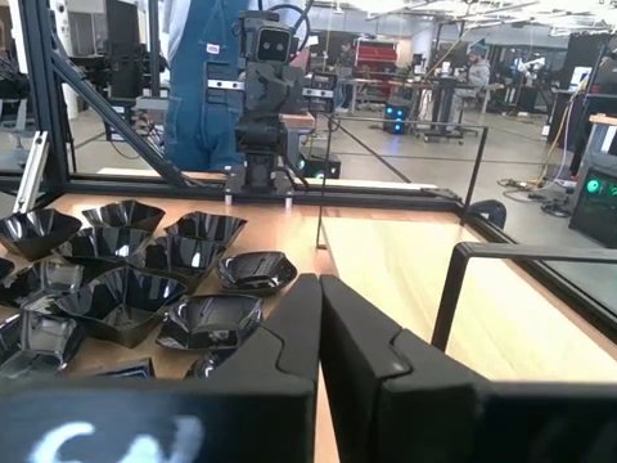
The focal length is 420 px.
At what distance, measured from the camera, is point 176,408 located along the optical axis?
33 millimetres

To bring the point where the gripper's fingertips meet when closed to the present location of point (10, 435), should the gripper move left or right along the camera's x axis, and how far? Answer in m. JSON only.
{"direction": "left", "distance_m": 0.027}

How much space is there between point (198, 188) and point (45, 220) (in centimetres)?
25.8

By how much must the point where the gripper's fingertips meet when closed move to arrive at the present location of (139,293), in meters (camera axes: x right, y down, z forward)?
(-0.178, 0.047, 0.312)

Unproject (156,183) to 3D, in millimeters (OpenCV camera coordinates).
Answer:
(-277, -87, 740)

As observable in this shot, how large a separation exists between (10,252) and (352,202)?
0.525 metres

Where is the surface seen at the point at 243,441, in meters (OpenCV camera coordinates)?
(-0.005, 0.018, 0.035)

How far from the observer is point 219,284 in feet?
1.531

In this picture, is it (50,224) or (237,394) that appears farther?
(50,224)

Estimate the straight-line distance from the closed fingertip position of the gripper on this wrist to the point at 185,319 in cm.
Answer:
29.9

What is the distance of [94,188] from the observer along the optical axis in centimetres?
70.6

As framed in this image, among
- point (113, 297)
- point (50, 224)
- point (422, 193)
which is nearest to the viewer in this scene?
point (113, 297)

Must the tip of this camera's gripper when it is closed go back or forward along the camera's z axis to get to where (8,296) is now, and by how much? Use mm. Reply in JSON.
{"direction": "forward", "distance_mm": 291}

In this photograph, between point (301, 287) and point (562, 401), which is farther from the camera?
point (301, 287)

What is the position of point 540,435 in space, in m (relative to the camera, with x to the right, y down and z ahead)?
(0.019, 0.017, 0.036)

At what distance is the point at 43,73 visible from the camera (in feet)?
2.035

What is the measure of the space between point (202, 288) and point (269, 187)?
1.003 ft

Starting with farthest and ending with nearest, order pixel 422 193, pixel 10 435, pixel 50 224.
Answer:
1. pixel 422 193
2. pixel 50 224
3. pixel 10 435

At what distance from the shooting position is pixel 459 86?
12.449ft

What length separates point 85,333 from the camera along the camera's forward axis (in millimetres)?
366

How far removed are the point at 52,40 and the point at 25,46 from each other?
40 mm

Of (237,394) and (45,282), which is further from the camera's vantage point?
(45,282)

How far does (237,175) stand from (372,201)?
0.246 metres

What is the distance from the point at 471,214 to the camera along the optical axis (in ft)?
2.415

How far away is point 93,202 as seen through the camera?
67.5cm

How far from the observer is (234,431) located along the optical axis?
34 millimetres

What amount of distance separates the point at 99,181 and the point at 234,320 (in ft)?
1.575
